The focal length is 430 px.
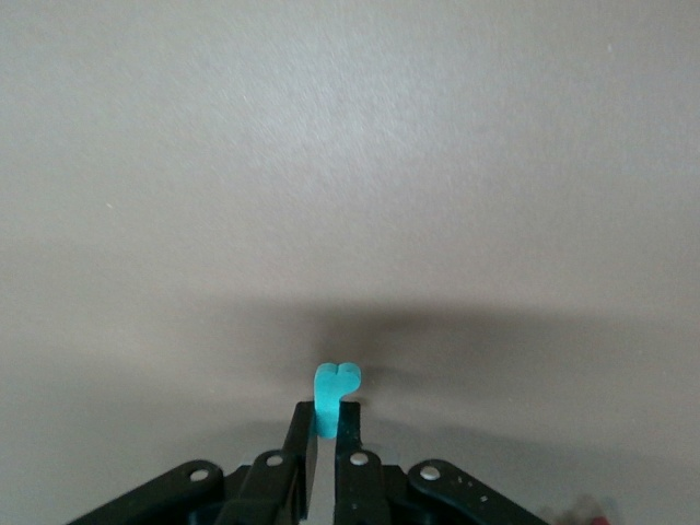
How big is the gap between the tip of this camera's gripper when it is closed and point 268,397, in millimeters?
26

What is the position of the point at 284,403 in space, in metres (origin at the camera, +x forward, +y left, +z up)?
(0.167, 0.027, -0.054)

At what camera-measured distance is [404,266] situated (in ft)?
0.518

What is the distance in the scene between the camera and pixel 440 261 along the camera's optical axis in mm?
157

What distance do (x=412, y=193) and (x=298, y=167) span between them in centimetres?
4.3

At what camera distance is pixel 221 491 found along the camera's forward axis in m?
0.110

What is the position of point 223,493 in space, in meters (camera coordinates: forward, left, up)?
(0.110, 0.034, -0.059)

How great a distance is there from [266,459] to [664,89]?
0.177m

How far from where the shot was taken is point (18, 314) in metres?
0.170

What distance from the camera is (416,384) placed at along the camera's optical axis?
0.163 m

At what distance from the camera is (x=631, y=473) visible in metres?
0.161

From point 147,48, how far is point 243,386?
0.133m

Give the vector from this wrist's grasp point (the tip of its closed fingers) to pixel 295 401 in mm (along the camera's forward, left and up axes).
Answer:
(2, 12, 9)

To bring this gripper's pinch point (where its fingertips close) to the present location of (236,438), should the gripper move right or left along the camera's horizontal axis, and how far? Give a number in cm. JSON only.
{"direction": "left", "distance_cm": 3.7}

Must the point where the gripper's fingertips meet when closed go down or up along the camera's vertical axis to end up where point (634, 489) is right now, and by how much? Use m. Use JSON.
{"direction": "down", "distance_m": 0.023}

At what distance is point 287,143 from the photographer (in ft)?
0.510

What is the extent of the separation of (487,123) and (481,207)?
0.030 meters

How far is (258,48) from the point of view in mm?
152

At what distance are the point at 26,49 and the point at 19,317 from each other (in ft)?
0.339

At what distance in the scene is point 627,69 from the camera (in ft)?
0.477

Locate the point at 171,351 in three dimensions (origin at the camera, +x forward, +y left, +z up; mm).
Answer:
(167, 72, -33)
